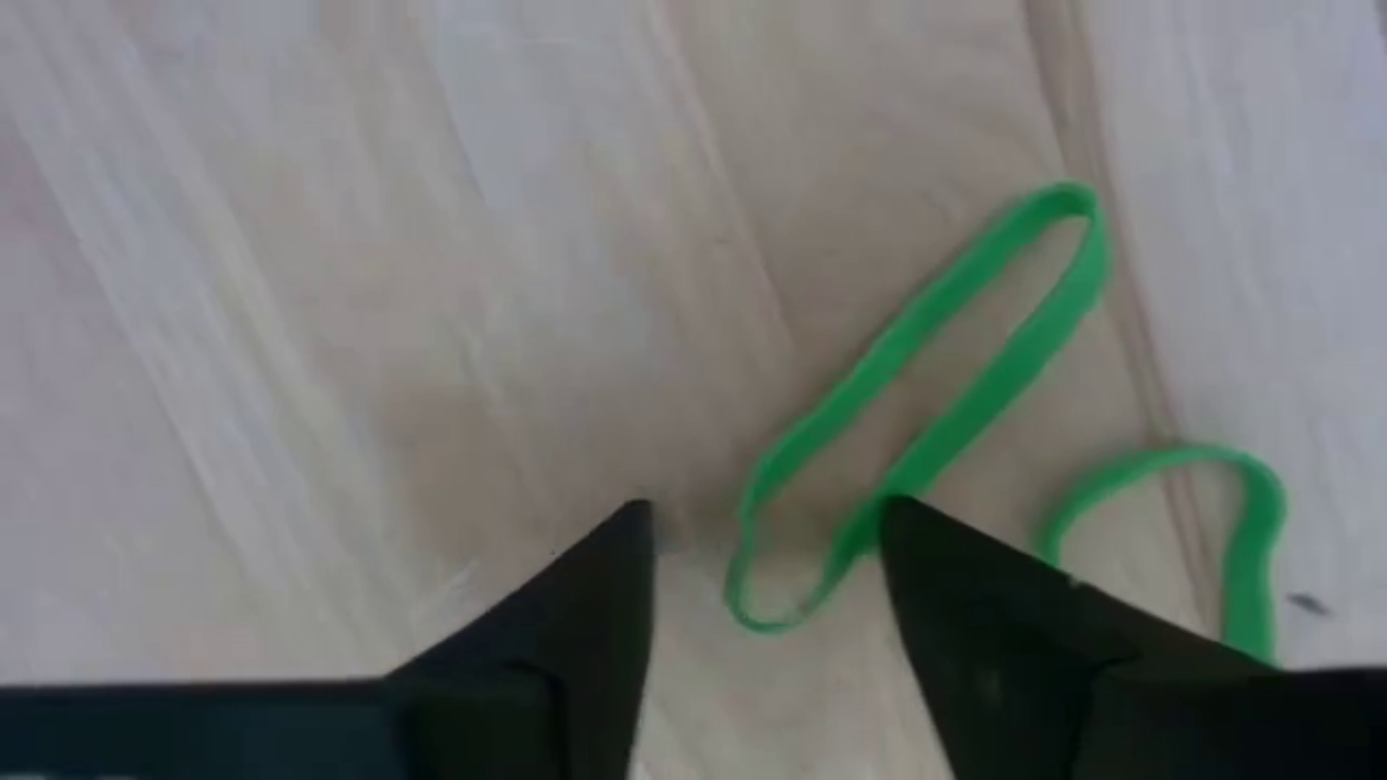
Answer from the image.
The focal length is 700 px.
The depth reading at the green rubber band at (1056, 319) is 4.0 inches.
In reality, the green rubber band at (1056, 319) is 0.8 inches wide.
